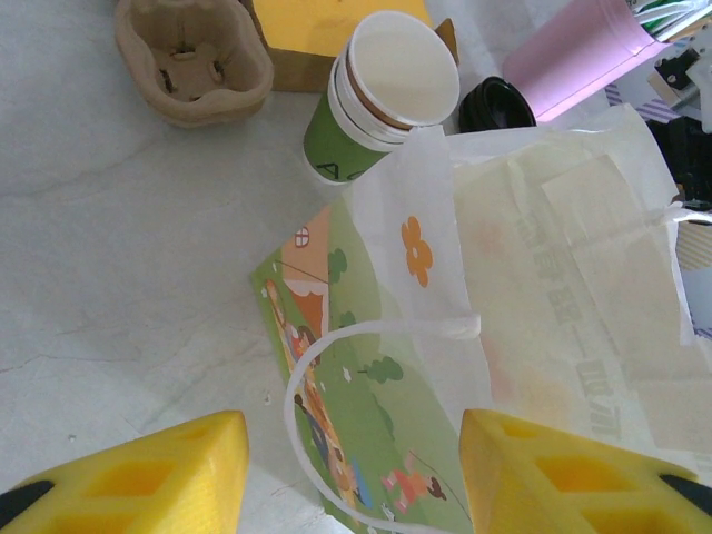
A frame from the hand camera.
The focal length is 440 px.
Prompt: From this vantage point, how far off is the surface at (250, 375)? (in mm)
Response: About 354 millimeters

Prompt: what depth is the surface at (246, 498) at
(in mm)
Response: About 333 millimeters

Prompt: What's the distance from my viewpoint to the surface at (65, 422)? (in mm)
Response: About 296 millimeters

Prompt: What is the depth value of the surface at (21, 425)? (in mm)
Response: About 286 millimeters

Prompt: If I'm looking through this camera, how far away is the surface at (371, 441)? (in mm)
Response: About 241 millimeters

